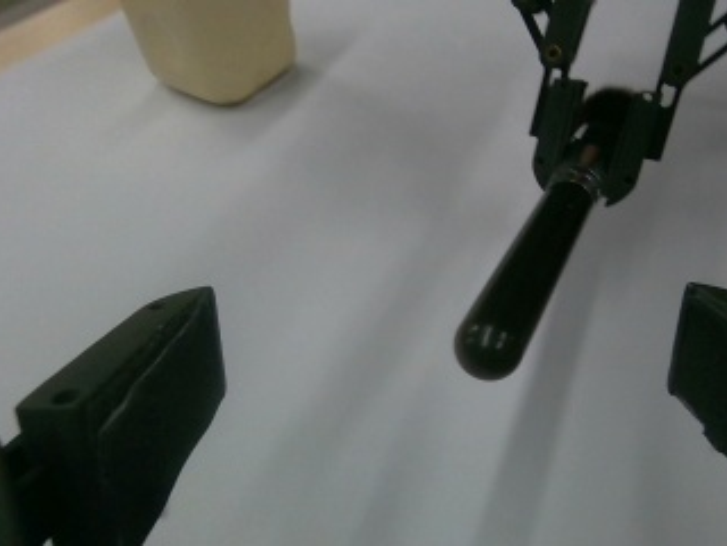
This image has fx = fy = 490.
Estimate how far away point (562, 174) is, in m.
0.168
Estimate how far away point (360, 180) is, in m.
0.284
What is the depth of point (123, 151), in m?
0.296
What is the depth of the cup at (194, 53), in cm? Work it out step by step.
True size: about 9.6 cm
Edges: (141, 53), (294, 53)
Size in pixels = 294 - 141 = 153 px
Depth = focal length * true size / size in pixels = 490 * 9.6 / 153 = 30.7 cm
